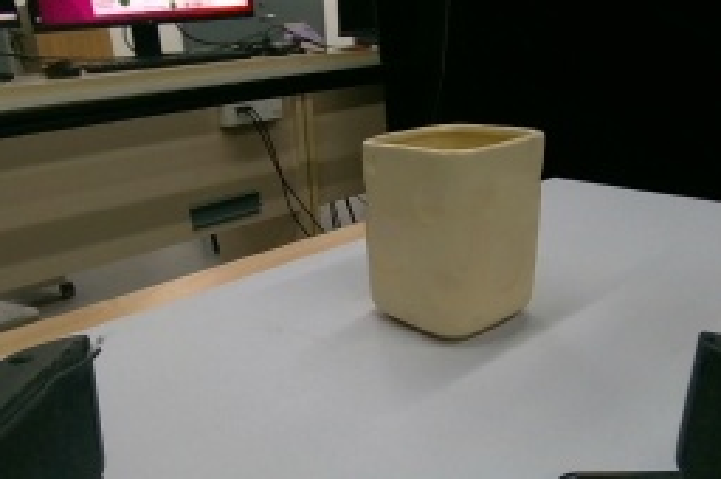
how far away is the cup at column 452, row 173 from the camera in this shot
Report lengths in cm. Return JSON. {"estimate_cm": 30.6}
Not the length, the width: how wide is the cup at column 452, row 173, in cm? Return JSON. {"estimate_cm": 9.6}
